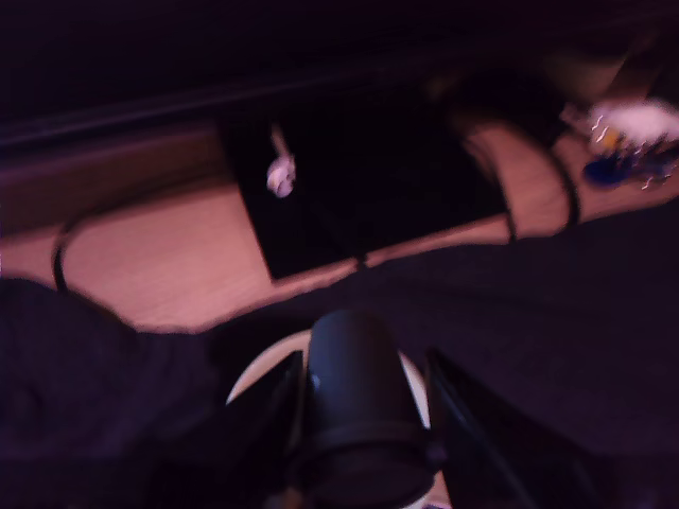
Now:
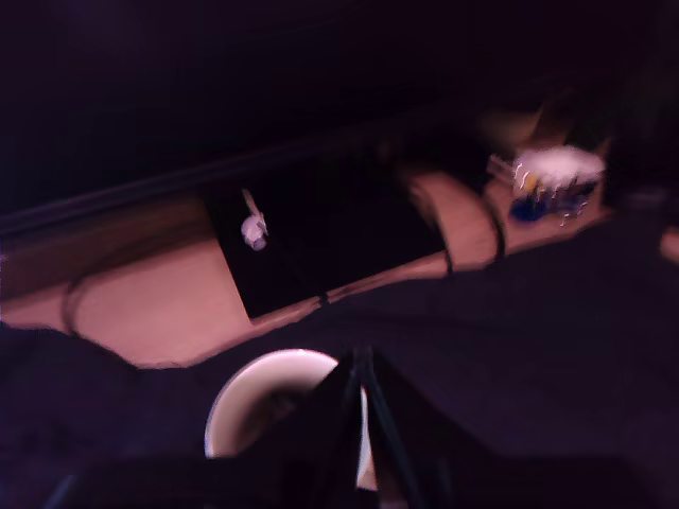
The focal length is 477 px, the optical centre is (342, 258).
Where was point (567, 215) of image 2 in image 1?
[651, 179]
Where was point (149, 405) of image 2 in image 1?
[147, 376]
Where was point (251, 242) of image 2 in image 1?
[275, 187]
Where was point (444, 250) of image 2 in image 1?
[505, 212]
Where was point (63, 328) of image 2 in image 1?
[50, 278]
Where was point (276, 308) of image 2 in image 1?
[303, 268]
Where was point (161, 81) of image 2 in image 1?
out of view
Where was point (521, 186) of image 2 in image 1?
[599, 140]
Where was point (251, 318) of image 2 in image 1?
[275, 279]
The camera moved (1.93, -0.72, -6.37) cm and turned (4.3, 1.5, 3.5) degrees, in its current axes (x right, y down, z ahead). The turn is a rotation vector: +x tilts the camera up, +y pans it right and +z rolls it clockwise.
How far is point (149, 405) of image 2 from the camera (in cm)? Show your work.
Same point in image 1: (147, 376)
Lens distortion: small
Without the rotation = (147, 376) rotated by (-4.3, -1.5, -3.5) degrees = (137, 429)
Shift in y = 429 - 405 = 24 px
Pixels from centre = 429 - 258 = 171 px
Depth = (focal length * move down - pixels from centre * move ahead) / shift = (477 * (-0.72) - 171 * (-6.37)) / 24 = (-343.44 - (-1089.27)) / 24 = 745.83 / 24 = 31.1 cm
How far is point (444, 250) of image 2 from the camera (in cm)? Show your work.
Same point in image 1: (505, 212)
Lens distortion: small
Without the rotation = (505, 212) rotated by (-4.3, -1.5, -3.5) degrees = (488, 239)
Shift in x = 488 - 444 = 44 px
Pixels from centre = 488 - 342 = 146 px
Depth = (focal length * move right - pixels from centre * move ahead) / shift = (477 * 1.93 - 146 * (-6.37)) / 44 = (920.61 - (-930.02)) / 44 = 1850.63 / 44 = 42.1 cm
